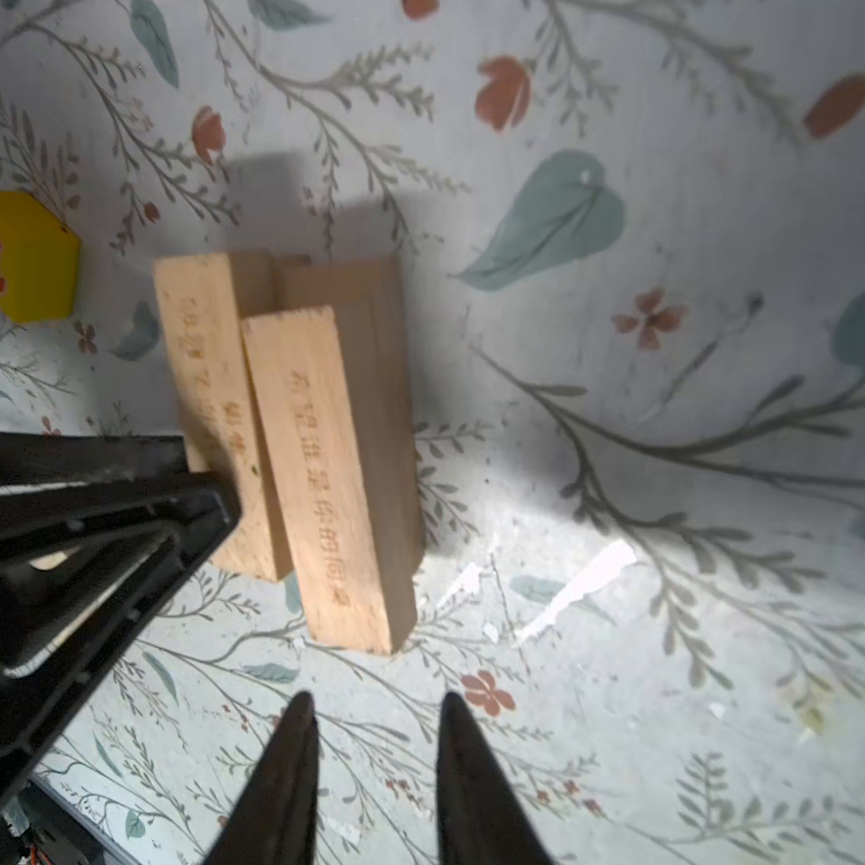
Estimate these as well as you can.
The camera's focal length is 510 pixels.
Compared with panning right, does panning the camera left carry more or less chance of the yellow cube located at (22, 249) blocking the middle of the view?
more
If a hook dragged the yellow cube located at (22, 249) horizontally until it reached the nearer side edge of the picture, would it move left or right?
left
